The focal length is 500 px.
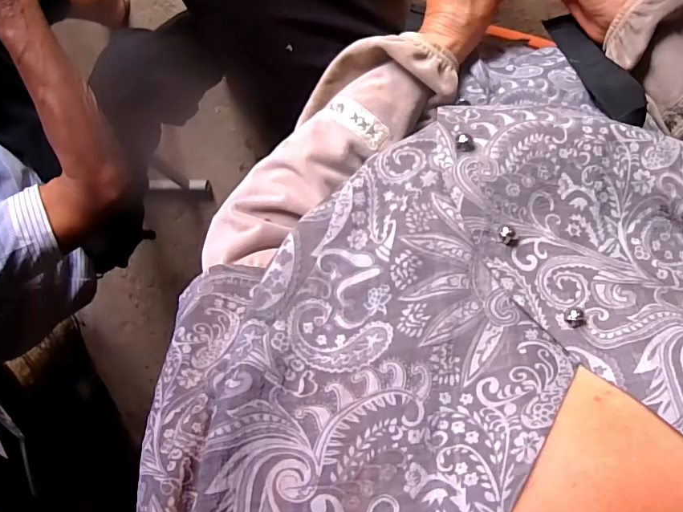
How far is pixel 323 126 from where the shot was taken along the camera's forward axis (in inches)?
13.98

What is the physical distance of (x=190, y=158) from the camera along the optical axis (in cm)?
107.9

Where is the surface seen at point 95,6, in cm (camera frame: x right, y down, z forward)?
(-53.5, -45.0, 82.4)

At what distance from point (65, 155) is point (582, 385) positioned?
1.710 feet

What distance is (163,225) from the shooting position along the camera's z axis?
3.925ft

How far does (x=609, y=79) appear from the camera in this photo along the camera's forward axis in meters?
0.304

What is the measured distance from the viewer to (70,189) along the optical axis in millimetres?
479

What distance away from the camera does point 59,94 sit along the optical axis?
461 millimetres

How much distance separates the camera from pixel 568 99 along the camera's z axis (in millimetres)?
327

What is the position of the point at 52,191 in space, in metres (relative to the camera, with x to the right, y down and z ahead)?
(-0.329, -0.051, 0.483)

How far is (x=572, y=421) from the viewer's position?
164mm

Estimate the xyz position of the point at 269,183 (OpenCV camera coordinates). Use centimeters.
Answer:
(-5.3, -5.0, 35.1)

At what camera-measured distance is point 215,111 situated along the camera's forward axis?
0.976m

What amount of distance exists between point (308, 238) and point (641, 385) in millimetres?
158
